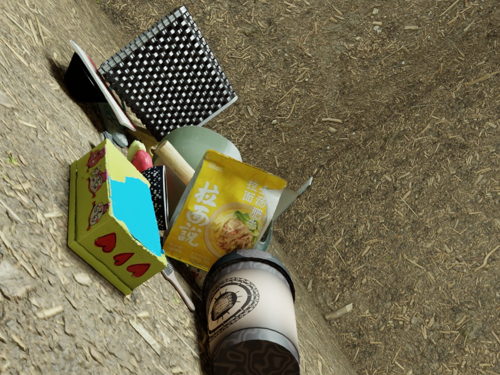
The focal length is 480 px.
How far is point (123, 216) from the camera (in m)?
0.65
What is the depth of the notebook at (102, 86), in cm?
107.8
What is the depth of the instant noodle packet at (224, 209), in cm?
89.1
